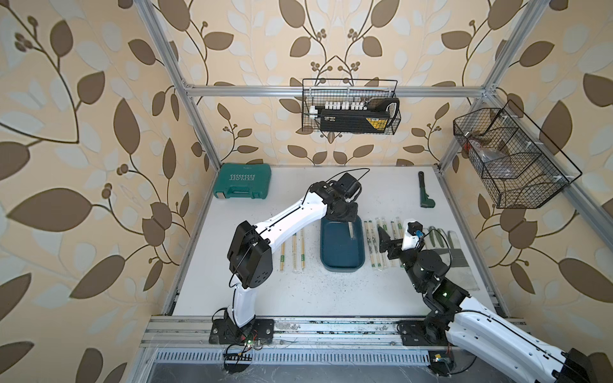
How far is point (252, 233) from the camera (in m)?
0.51
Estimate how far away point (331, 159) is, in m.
1.23
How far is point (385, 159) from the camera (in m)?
1.24
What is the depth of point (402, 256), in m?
0.68
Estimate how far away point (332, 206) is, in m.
0.60
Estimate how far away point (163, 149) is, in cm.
84.7
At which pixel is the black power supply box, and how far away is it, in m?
(332, 121), 0.850 m
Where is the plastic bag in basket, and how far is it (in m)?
(486, 153), 0.746 m
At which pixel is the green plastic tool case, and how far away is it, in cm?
(251, 181), 111.0 cm
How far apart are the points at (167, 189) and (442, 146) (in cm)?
123.0
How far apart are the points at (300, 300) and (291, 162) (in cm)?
67.7
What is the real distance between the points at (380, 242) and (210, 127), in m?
0.90
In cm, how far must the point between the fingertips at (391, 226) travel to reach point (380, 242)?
7.1
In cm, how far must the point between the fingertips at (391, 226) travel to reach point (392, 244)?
9.5
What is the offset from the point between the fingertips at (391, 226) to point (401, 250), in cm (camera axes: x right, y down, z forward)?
-0.1, 5.6, -8.6
